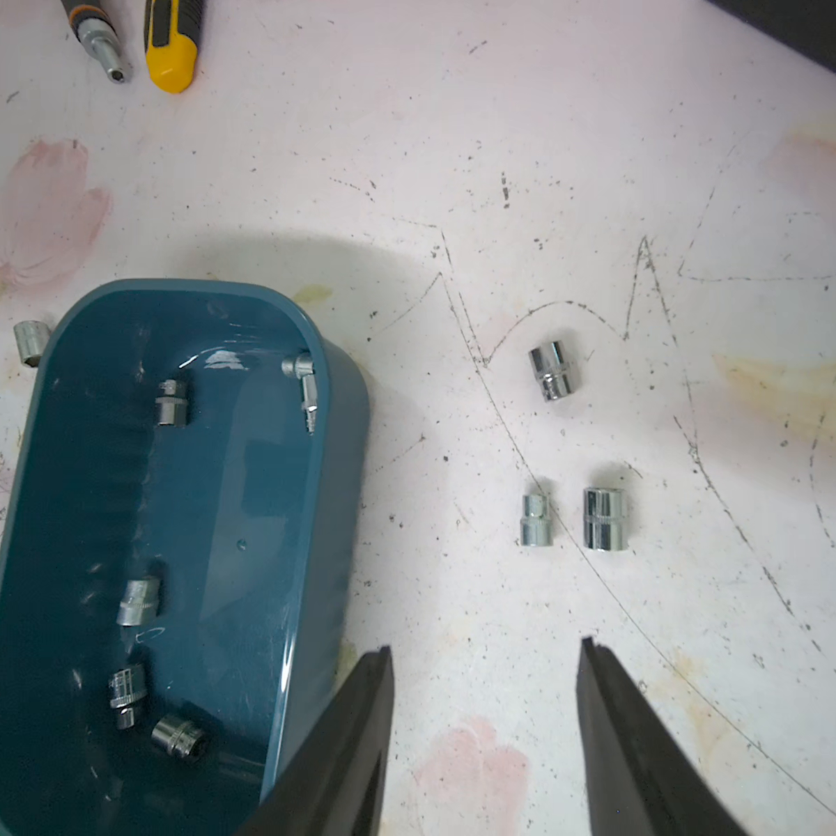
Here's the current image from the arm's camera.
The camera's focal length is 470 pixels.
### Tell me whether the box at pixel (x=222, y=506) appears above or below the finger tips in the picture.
Above

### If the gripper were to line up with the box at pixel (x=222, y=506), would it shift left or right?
Left

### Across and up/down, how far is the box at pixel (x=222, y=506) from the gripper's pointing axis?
15.3 cm left, 8.3 cm down

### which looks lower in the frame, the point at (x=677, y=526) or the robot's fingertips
The robot's fingertips

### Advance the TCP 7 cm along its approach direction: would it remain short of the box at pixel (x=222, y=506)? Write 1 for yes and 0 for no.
1

